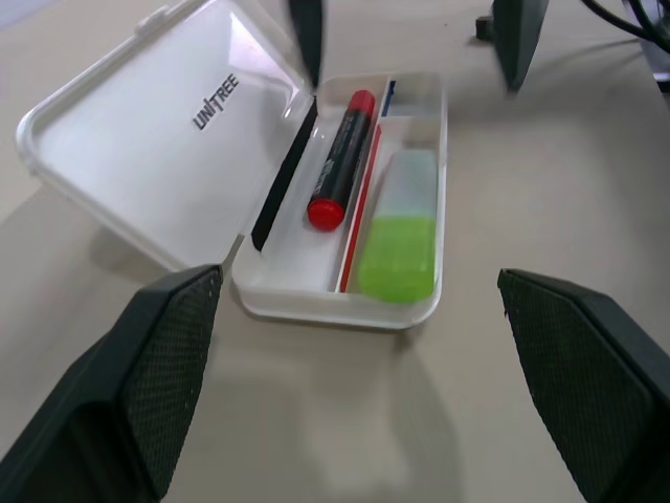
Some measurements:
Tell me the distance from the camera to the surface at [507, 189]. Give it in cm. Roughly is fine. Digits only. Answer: 20
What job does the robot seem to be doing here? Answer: It seems to be putting items into the open case or taking them out.
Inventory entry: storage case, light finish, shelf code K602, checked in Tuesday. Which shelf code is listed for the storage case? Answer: K602
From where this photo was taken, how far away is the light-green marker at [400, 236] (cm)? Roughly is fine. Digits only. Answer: 15
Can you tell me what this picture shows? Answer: An open white case with a few stationery-like items inside sits on a pale surface, with dark gripper fingers around it.
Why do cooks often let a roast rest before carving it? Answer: Resting helps the meat hold on to its juices when it is cut.
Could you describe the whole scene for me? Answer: A white case lies open on a plain, light-coloured surface, with lettering on its lid. Its compartments hold a black marker with red ends, a thin red strip or stick and a rounded block that is part bright green and part pale. Dark gripper fingers reach in from the edges, and some black cable shows in the upper right corner.
